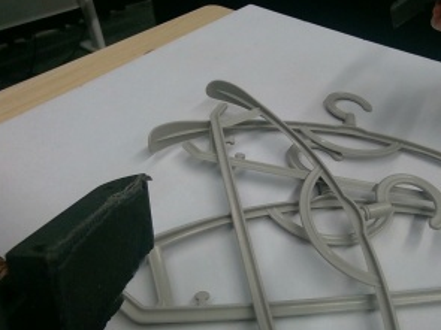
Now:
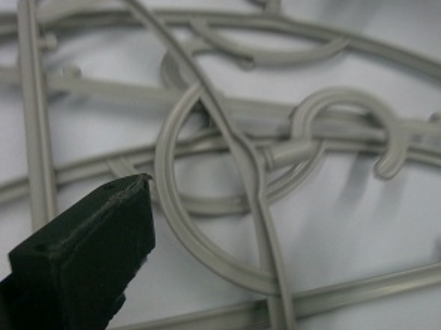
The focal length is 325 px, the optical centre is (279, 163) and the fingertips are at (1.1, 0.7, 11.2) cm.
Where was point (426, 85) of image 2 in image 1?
out of view
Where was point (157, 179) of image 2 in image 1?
[302, 219]
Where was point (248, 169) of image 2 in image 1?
[355, 217]
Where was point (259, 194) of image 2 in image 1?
[364, 231]
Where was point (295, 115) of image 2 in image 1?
[378, 188]
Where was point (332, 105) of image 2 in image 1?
[398, 184]
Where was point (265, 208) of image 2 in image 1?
[368, 239]
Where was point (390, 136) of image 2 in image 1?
[437, 205]
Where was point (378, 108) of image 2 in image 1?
[429, 187]
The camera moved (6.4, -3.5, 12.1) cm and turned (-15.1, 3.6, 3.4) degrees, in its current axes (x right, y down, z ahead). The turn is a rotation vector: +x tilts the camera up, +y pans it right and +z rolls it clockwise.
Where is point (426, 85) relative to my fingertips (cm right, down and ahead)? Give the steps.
Same point in image 1: out of view, so can't triangulate
Depth by eye ~ 24.5 cm
Right of the camera = (x - centre x) * depth / focal length = (426 - 279) * 24.5 / 325 = 11.1 cm
Down from the camera = (y - centre y) * depth / focal length = (85 - 163) * 24.5 / 325 = -5.9 cm
Offset = (right, down, depth) - fingertips = (11.1, -5.9, 24.5) - (1.1, 0.7, 11.2) = (10.0, -6.6, 13.3) cm
Would closing now pinch that exact spot? no
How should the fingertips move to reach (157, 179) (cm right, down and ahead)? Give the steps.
Same point in image 1: (302, 219)
Lens distortion: small
With the camera's turn undone = (302, 219) rotated by (15.1, -3.6, -3.4) degrees = (282, 132)
Disparity in x = 282 - 157 = 125 px
Pixels from centre = 282 - 279 = 3 px
Depth = (focal length * move right - pixels from centre * move ahead) / disparity = (325 * 6.4 - 3 * 12.1) / 125 = (2080 - 36.3) / 125 = 2043.7 / 125 = 16.3 cm
Right of the camera = (x - centre x) * depth / focal length = (157 - 279) * 16.3 / 325 = -6.1 cm
Down from the camera = (y - centre y) * depth / focal length = (179 - 163) * 16.3 / 325 = 0.8 cm
Offset = (right, down, depth) - fingertips = (-6.1, 0.8, 16.3) - (1.1, 0.7, 11.2) = (-7.2, 0.1, 5.1) cm
Would closing now pinch that exact spot? no
